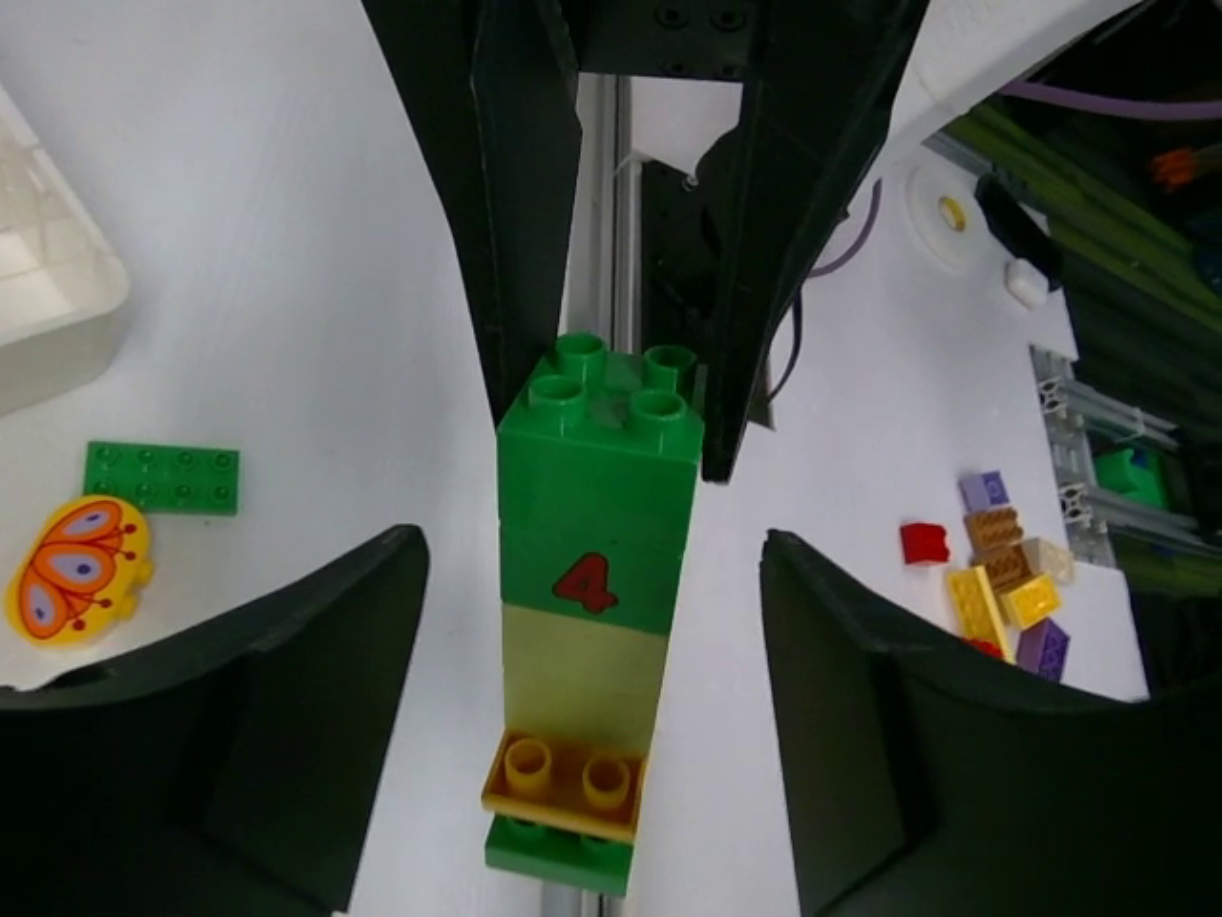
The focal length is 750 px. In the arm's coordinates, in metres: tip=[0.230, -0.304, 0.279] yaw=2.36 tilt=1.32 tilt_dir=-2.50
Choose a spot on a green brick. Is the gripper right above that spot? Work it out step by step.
Green brick: at (592, 514)
Spot straight below the gripper: (580, 549)
Gap right in the image ≈ -0.011 m
Gap up in the image ≈ -0.002 m
Image right, in the arm's axes = (cos(yaw), sin(yaw)) = (cos(2.36), sin(2.36)) = (-0.710, 0.704)
Image up, in the arm's axes = (-sin(yaw), cos(yaw)) = (-0.704, -0.710)
Move = gap right · image right + gap up · image up = -0.011 · (-0.710, 0.704) + (-0.002) · (-0.704, -0.710) = (0.009, -0.006) m
New position = tip + move = (0.230, -0.304) + (0.009, -0.006) = (0.239, -0.310) m
Distance to move = √(0.009² + (-0.006)²) = 0.011 m
Lined up (within 0.02 m)? 0.011 < 0.02, so yes
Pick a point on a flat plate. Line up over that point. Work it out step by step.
Flat plate: at (165, 476)
Spot straight below the gripper: (580, 549)
Gap right in the image ≈ -0.093 m
Gap up in the image ≈ 0.085 m
Image right, in the arm's axes = (cos(yaw), sin(yaw)) = (cos(2.36), sin(2.36)) = (-0.710, 0.704)
Image up, in the arm's axes = (-sin(yaw), cos(yaw)) = (-0.704, -0.710)
Move = gap right · image right + gap up · image up = -0.093 · (-0.710, 0.704) + 0.085 · (-0.704, -0.710) = (0.006, -0.126) m
New position = tip + move = (0.230, -0.304) + (0.006, -0.126) = (0.236, -0.430) m
Distance to move = √(0.006² + (-0.126)²) = 0.126 m
Lined up to begin with (within 0.02 m)? 0.126 ≥ 0.02, so no
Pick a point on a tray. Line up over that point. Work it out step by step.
Tray: at (48, 287)
Spot straight below the gripper: (580, 549)
Gap right in the image ≈ -0.158 m
Gap up in the image ≈ 0.168 m
Image right, in the arm's axes = (cos(yaw), sin(yaw)) = (cos(2.36), sin(2.36)) = (-0.710, 0.704)
Image up, in the arm's axes = (-sin(yaw), cos(yaw)) = (-0.704, -0.710)
Move = gap right · image right + gap up · image up = -0.158 · (-0.710, 0.704) + 0.168 · (-0.704, -0.710) = (-0.006, -0.231) m
New position = tip + move = (0.230, -0.304) + (-0.006, -0.231) = (0.224, -0.535) m
Distance to move = √((-0.006)² + (-0.231)²) = 0.231 m
Lined up to begin with (within 0.02 m)? 0.231 ≥ 0.02, so no
